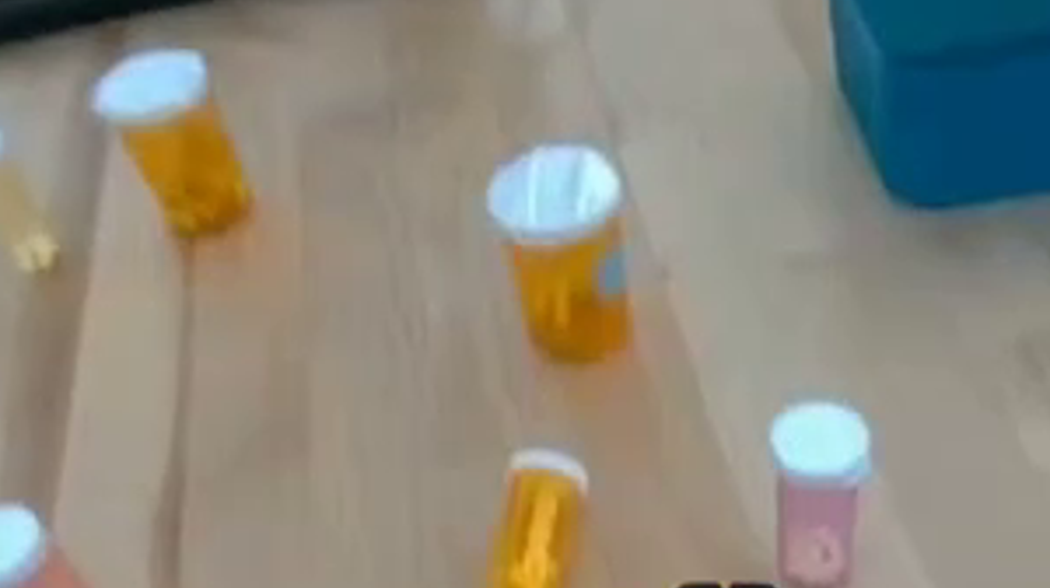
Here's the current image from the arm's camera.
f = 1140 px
1. A box must be placed so both the small pale bottle seen at 1,554 and the cap seen at 554,187 are to its right in the image. Which one should it sit just beside, the cap seen at 554,187 or the small pale bottle seen at 1,554?
The small pale bottle
2. If pixels are streamed from the bottom row upward, does the cap seen at 554,187 arrive before the small pale bottle seen at 1,554?
No
3. If I'm facing the camera, should I look to my right or left of the small pale bottle seen at 1,554 to find the cap seen at 554,187?
Left
